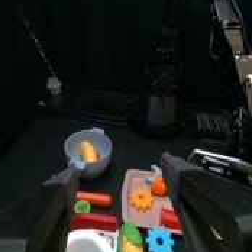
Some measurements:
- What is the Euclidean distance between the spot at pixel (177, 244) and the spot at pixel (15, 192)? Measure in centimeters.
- I'd say 38.0 cm.
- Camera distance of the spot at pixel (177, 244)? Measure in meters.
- I'd say 0.458 m.
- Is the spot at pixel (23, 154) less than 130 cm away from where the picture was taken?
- Yes
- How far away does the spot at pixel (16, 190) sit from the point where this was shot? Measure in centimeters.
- Close to 53.0 cm.
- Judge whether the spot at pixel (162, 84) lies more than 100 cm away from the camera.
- No
